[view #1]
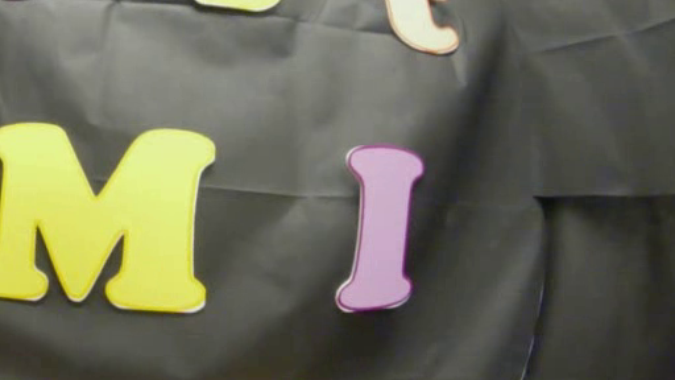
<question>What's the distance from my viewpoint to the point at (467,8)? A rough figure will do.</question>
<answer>The camera is 47 in from the point at (467,8).</answer>
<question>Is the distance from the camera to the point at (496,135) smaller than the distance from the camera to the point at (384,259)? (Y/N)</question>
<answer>N</answer>
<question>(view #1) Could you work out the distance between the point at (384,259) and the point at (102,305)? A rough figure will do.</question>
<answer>roughly 20 in</answer>
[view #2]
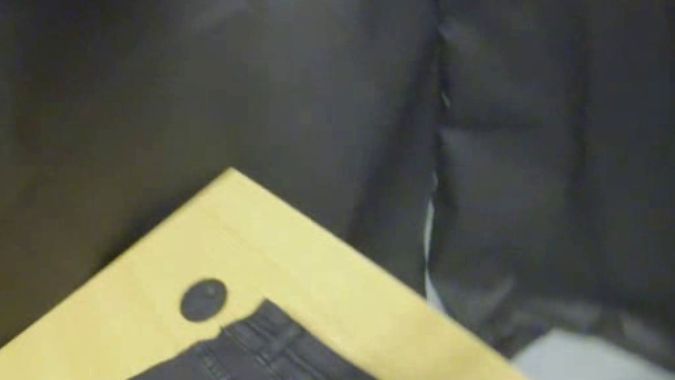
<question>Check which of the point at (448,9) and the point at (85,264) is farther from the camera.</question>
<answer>That's the point at (448,9).</answer>
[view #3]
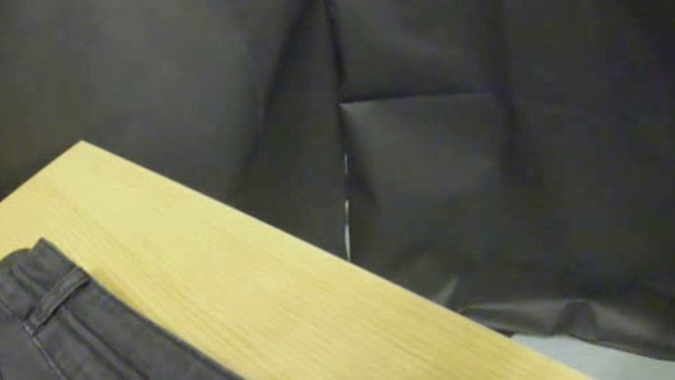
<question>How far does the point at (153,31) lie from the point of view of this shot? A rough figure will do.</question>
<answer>I'd say 16 in.</answer>
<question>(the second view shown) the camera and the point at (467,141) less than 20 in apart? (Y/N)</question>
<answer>N</answer>
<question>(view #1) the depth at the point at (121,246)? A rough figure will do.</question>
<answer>Close to 24 in.</answer>
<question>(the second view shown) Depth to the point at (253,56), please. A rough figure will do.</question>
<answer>I'd estimate 20 in.</answer>
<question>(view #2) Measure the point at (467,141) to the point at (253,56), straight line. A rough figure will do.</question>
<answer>They're about 18 in apart.</answer>
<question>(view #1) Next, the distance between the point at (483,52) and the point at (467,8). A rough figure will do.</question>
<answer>Roughly 8 in in a straight line.</answer>
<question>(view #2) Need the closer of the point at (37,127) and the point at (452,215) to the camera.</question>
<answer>The point at (37,127) is the nearer one.</answer>
